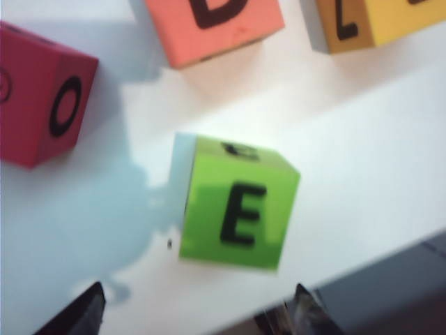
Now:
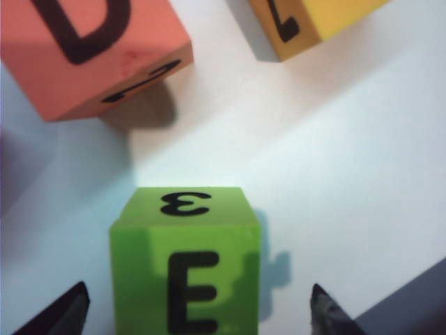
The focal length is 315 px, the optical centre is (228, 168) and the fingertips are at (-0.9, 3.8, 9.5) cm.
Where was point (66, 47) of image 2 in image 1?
[197, 14]
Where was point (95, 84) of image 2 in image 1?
[211, 46]
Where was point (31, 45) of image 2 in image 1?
[173, 8]
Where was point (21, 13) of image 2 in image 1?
out of view
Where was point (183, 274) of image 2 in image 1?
[239, 197]
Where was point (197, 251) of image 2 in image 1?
[252, 183]
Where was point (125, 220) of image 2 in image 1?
[203, 150]
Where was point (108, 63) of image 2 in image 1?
[224, 33]
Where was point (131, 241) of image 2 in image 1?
[209, 164]
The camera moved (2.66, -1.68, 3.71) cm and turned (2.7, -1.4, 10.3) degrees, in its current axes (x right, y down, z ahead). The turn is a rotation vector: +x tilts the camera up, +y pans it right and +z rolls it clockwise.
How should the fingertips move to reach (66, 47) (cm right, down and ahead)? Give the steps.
Match in image 1: (197, 14)
Lens distortion: small
Corrected for the turn = (197, 14) rotated by (-2.7, 1.4, -10.3) degrees = (180, 39)
Shift in x = 180 − 66 = 114 px
Pixels from centre = 180 − 228 = -48 px
Depth = (focal length × move right − pixels from centre × move ahead) / shift = (315 × 2.66 − (-48) × 3.71) / 114 = (837.9 − (-178.08)) / 114 = 1015.98 / 114 = 8.9 cm
Right of the camera = (x − centre x) × depth / focal length = (66 − 228) × 8.9 / 315 = -4.6 cm
Down from the camera = (y − centre y) × depth / focal length = (47 − 168) × 8.9 / 315 = -3.4 cm
From the fingertips = (right, down, depth) − fingertips = (-4.6, -3.4, 8.9) − (-0.9, 3.8, 9.5) = (-3.7, -7.2, -0.6) cm
Would closing now pinch that exact spot? no
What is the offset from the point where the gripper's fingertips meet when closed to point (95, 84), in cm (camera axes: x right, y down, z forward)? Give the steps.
Match in image 1: (211, 46)
Lens distortion: small
Corrected for the turn = (211, 46) rotated by (-2.7, 1.4, -10.3) degrees = (199, 67)
Shift in x = 199 − 95 = 104 px
Pixels from centre = 199 − 228 = -29 px
Depth = (focal length × move right − pixels from centre × move ahead) / shift = (315 × 2.66 − (-29) × 3.71) / 104 = (837.9 − (-107.59)) / 104 = 945.49 / 104 = 9.1 cm
Right of the camera = (x − centre x) × depth / focal length = (95 − 228) × 9.1 / 315 = -3.8 cm
Down from the camera = (y − centre y) × depth / focal length = (84 − 168) × 9.1 / 315 = -2.4 cm
From the fingertips = (right, down, depth) − fingertips = (-3.8, -2.4, 9.1) − (-0.9, 3.8, 9.5) = (-2.9, -6.2, -0.4) cm
Would closing now pinch that exact spot? no
